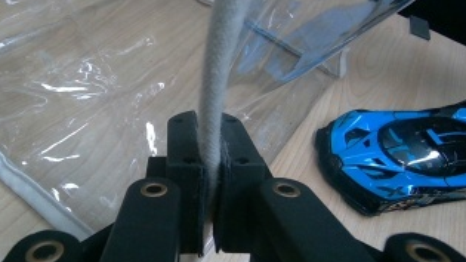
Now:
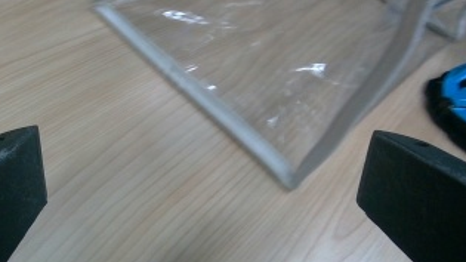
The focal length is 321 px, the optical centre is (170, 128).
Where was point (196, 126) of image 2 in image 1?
hidden
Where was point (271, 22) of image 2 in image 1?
[143, 79]
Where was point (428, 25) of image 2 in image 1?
[312, 63]
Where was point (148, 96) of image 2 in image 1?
out of view
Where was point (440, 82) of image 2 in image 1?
[328, 132]
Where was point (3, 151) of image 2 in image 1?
on the gripper
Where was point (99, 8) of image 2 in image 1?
out of view
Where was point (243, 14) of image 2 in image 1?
[109, 71]
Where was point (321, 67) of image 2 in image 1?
hidden
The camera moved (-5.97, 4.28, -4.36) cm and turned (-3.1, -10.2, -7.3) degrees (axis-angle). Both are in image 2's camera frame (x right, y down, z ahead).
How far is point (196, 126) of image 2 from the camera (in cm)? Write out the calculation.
Same point in image 1: hidden, so can't triangulate
Depth ≈ 20.7 cm
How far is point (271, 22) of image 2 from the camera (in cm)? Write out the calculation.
Same point in image 1: (143, 79)
Lens distortion: small
With the camera's turn undone = (143, 79) rotated by (3.1, 10.2, 7.3) degrees = (208, 61)
Shift in x = 208 - 271 = -63 px
Pixels from centre = 208 - 170 = 38 px
Depth = (focal length · move right - pixels from centre · move ahead) / shift = (321 · (-5.97) - 38 · (-4.36)) / (-63) = (-1916.37 - (-165.68)) / (-63) = -1750.69 / (-63) = 27.8 cm
